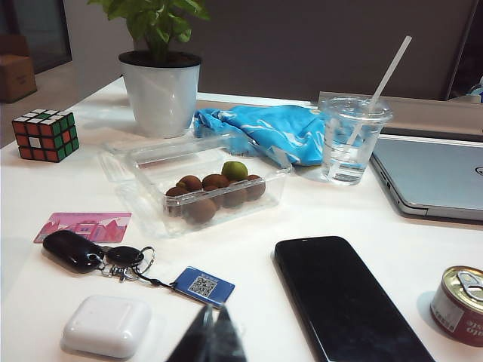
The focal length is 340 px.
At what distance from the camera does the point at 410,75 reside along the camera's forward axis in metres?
0.75

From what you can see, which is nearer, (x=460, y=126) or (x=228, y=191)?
(x=228, y=191)

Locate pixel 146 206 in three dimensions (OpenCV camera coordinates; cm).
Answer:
(-12.1, 3.0, 40.7)

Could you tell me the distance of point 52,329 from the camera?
0.26 m

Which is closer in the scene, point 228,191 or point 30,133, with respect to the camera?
point 228,191

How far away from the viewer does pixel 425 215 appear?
423mm

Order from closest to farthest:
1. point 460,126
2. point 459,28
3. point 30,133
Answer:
point 30,133 → point 459,28 → point 460,126

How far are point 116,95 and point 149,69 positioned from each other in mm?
320

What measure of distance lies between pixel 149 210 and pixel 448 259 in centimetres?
33.1

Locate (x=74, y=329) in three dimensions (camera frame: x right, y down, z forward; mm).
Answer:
(-119, 102, 236)

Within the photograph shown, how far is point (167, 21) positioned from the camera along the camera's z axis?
0.52 metres

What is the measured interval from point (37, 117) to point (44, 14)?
3.34 metres

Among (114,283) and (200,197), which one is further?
(200,197)

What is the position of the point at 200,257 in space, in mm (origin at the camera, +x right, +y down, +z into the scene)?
(-46, 75, 337)

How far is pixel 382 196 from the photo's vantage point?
1.536 feet

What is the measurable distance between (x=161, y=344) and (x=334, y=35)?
67.9 cm

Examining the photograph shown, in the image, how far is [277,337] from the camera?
10.42 inches

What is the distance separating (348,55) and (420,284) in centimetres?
55.7

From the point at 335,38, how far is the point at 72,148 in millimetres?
554

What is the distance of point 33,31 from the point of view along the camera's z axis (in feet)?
9.90

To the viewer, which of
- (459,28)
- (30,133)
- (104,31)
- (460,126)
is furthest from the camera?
(104,31)

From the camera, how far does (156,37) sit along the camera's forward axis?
1.728 ft

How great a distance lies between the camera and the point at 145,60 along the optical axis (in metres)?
0.55
